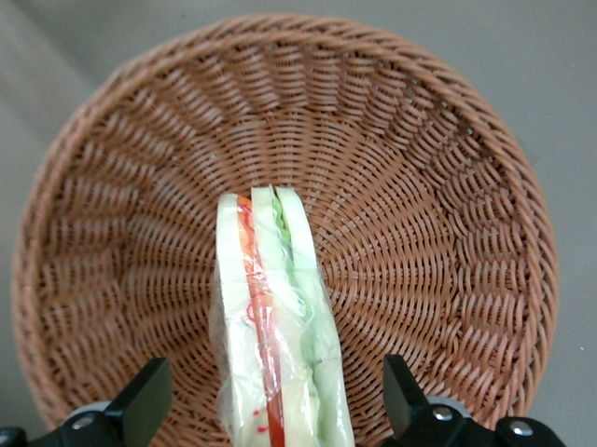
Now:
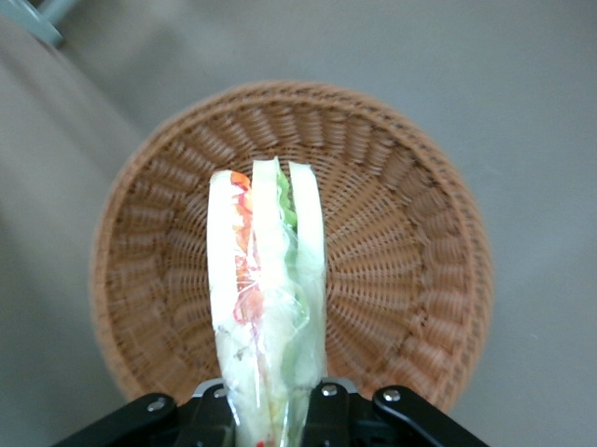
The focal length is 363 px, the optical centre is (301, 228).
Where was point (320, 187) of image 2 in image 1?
[334, 163]
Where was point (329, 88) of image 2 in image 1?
[354, 26]
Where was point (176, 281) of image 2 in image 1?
[140, 283]
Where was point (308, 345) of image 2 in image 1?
moved
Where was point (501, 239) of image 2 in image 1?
hidden
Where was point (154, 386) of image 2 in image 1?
hidden
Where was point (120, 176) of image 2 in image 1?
[62, 133]
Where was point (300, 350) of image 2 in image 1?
moved
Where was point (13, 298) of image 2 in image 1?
out of view
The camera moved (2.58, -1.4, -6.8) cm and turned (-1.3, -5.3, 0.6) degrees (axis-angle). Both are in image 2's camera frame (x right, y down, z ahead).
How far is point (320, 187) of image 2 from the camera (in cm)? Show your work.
Match in image 1: (334, 163)
Lens distortion: small
Without the rotation = (334, 163) rotated by (1.3, 5.3, -0.6) degrees = (368, 153)
Shift in x = 368 - 320 = 48 px
Pixels from centre = 368 - 301 = 67 px
Depth = (focal length × move right - pixels from centre × move ahead) / shift = (363 × 2.58 - 67 × (-6.8)) / 48 = (936.54 - (-455.6)) / 48 = 1392.14 / 48 = 29.0 cm
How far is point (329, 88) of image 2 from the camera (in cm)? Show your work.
Match in image 1: (354, 26)
Lens distortion: small
Without the rotation = (354, 26) rotated by (1.3, 5.3, -0.6) degrees = (388, 11)
Shift in y = 11 - 88 = -77 px
Pixels from centre = 11 - 228 = -217 px
Depth = (focal length × move down - pixels from centre × move ahead) / shift = (363 × (-1.4) - (-217) × (-6.8)) / (-77) = (-508.2 - 1475.6) / (-77) = -1983.8 / (-77) = 25.8 cm
